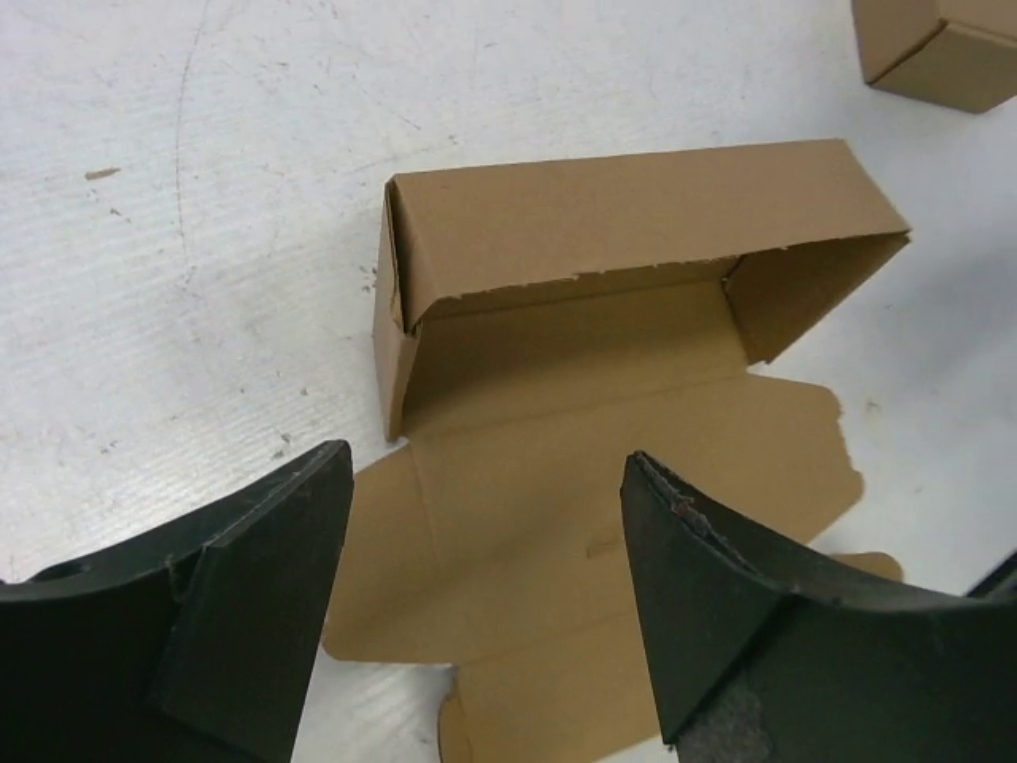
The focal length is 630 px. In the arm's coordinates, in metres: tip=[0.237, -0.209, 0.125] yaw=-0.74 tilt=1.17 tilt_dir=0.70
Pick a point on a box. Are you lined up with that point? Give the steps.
Box: at (577, 313)
Going straight down, the gripper lands at: (415, 498)
Gap right in the picture ≈ 0.070 m
Gap up in the picture ≈ 0.087 m
Picture right, in the arm's axes = (cos(yaw), sin(yaw)) = (cos(-0.74), sin(-0.74)) = (0.738, -0.674)
Picture up, in the arm's axes = (-sin(yaw), cos(yaw)) = (0.674, 0.738)
Move = gap right × picture right + gap up × picture up = 0.070 × (0.738, -0.674) + 0.087 × (0.674, 0.738) = (0.110, 0.017) m
New position = tip + move = (0.237, -0.209) + (0.110, 0.017) = (0.347, -0.192) m
Distance to move = √(0.110² + 0.017²) = 0.111 m
Lined up (within 0.02 m)? 0.111 ≥ 0.02, so no
